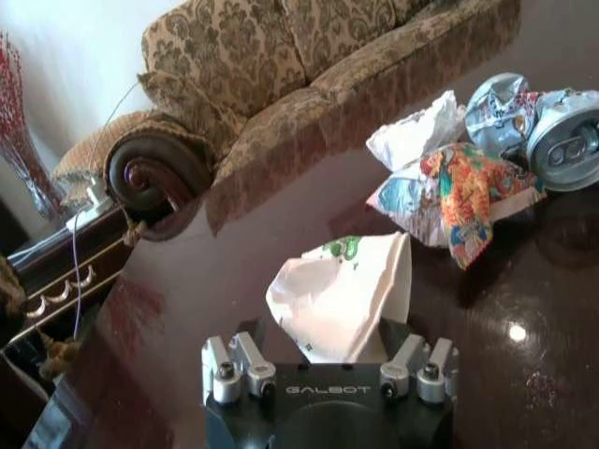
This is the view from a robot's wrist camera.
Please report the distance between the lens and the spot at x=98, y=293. around 125.9 centimetres
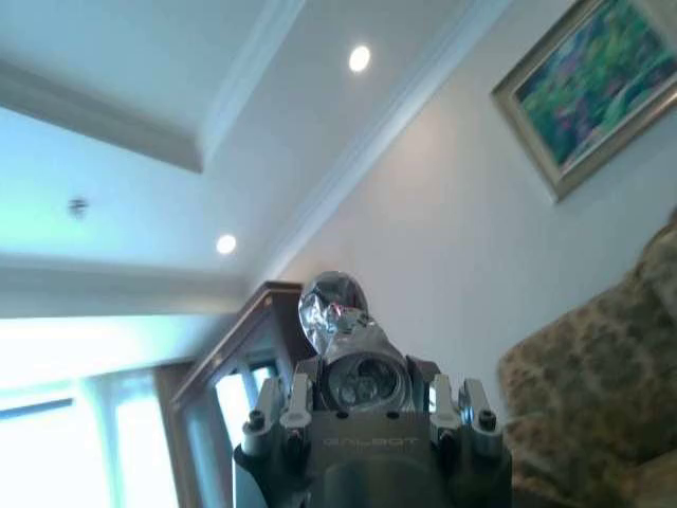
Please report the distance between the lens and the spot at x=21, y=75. around 148.0 centimetres
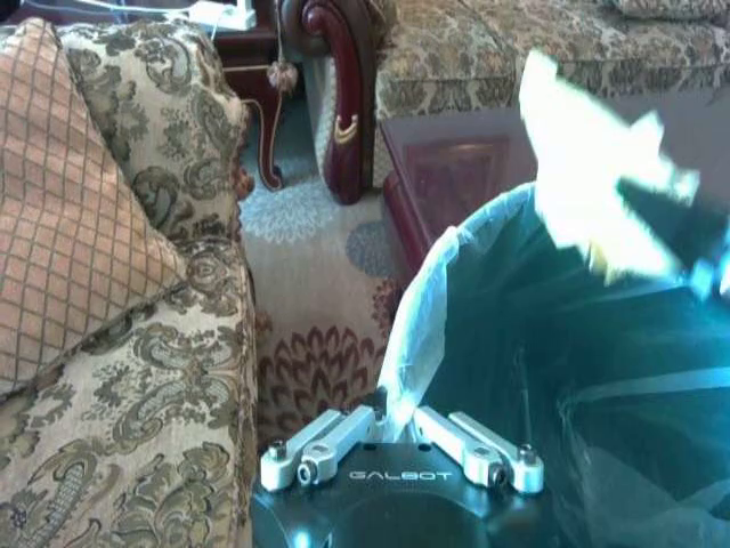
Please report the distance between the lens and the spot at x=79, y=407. around 52.7 centimetres
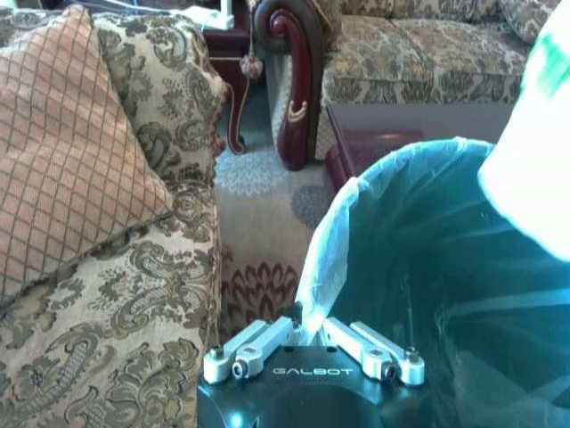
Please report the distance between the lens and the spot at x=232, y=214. around 129.4 centimetres
